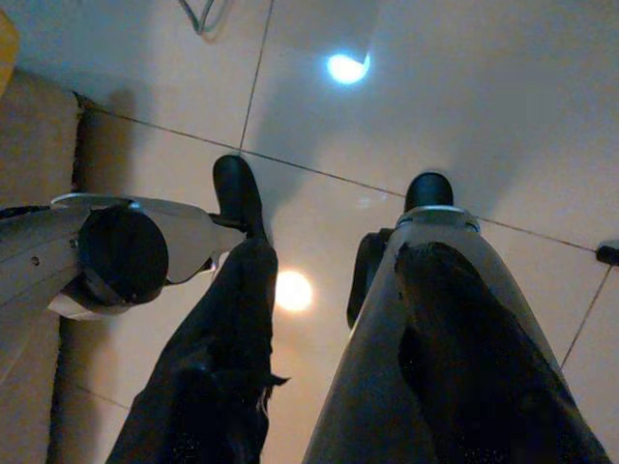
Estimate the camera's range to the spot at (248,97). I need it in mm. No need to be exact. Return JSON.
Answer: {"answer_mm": 607}
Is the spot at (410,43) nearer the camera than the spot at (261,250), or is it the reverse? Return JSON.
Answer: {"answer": "spot at (261,250)"}
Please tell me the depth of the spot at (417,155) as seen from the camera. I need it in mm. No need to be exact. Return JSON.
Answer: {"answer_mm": 562}
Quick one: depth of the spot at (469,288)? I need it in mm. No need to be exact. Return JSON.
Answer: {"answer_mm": 74}
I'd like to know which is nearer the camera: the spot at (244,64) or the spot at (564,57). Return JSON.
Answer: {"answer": "spot at (564,57)"}
